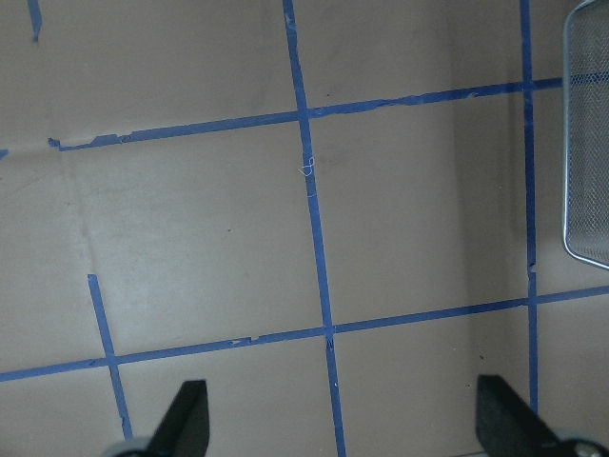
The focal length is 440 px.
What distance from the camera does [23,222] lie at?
1.489ft

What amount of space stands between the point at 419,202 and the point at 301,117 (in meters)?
0.155

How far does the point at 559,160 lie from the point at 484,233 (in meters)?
0.113

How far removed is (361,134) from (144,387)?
370mm

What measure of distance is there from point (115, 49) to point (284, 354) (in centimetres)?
36.3

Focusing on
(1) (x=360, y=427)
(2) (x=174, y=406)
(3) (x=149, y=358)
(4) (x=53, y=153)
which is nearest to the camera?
(2) (x=174, y=406)

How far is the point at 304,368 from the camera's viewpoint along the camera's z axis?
50.4 cm

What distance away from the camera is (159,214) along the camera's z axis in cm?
46.1

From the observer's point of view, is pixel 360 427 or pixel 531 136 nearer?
pixel 531 136

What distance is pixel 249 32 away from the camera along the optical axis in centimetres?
43.1

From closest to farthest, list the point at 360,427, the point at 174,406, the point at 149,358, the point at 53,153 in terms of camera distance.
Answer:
the point at 174,406 → the point at 53,153 → the point at 149,358 → the point at 360,427

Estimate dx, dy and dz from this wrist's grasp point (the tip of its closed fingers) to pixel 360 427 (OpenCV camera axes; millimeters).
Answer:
(49, 180, 364)

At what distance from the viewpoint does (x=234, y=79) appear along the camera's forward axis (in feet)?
1.440

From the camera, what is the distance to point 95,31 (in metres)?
0.423

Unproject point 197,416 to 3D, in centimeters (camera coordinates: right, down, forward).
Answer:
(-3.4, 5.7, 13.2)

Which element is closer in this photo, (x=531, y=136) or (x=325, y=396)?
(x=531, y=136)

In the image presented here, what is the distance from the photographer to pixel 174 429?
4.53 inches

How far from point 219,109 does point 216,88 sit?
0.021 meters

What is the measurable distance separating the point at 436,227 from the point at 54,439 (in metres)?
0.498

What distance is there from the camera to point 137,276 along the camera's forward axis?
47.2 cm

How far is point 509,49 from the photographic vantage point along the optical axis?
17.69 inches

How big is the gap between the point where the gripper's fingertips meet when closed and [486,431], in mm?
50

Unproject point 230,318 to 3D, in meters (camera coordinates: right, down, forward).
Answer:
(-0.088, 0.103, 0.488)

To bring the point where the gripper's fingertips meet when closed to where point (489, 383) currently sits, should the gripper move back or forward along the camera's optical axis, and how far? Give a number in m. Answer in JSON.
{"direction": "back", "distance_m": 0.022}

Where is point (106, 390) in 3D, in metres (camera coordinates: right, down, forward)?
(-0.231, 0.187, 0.496)

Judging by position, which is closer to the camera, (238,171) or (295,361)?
(238,171)

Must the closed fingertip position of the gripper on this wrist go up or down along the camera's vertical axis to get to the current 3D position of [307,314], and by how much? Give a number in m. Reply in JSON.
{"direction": "down", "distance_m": 0.039}
